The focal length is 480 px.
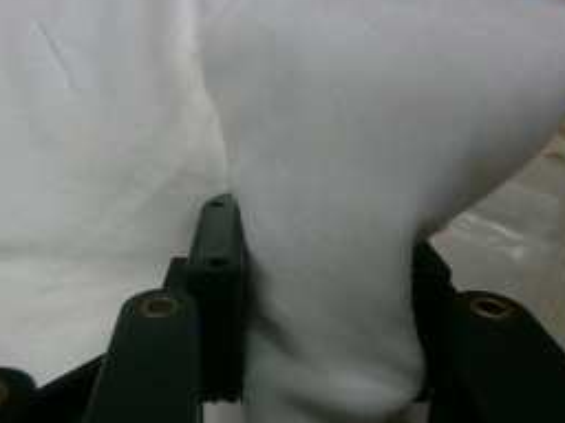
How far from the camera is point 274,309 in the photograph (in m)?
0.086

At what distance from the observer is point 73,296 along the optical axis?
10.3 centimetres

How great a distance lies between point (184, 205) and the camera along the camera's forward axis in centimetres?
10.3

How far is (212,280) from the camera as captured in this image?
7.4 centimetres

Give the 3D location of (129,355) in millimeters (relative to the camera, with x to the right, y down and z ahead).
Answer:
(-19, 18, 59)

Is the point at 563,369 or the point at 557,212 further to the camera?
the point at 557,212

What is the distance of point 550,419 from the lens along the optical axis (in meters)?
0.054

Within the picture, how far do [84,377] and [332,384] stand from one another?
0.137 feet

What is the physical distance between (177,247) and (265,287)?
2.8cm

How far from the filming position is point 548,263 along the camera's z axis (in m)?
0.200

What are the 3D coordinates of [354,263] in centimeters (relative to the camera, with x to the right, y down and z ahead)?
(1.2, 0.8, 8.0)

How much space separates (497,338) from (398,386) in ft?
0.071

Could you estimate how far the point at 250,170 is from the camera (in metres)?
0.090

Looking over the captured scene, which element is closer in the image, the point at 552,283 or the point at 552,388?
the point at 552,388

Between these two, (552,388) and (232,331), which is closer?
(552,388)

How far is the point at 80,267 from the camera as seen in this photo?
4.03 inches

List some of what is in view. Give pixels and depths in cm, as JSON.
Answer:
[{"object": "white cloth", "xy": [334, 223], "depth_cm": 8.0}]
